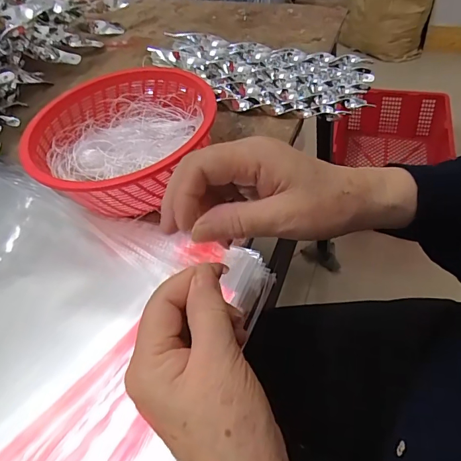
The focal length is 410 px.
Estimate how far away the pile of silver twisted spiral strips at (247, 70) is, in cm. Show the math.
Opposite edges: (148, 56), (371, 87)
True size ~ 29.1 cm
Apparent size = sqrt((371 - 148)**2 + (87 - 56)**2) = 225 px
Depth = focal length * true size / apparent size = 410 * 29.1 / 225 = 53.0 cm
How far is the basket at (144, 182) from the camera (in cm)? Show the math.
Opposite edges: (19, 142), (209, 142)
True size ~ 19.4 cm
Apparent size = 209 - 19 = 190 px
Depth = focal length * true size / apparent size = 410 * 19.4 / 190 = 41.9 cm
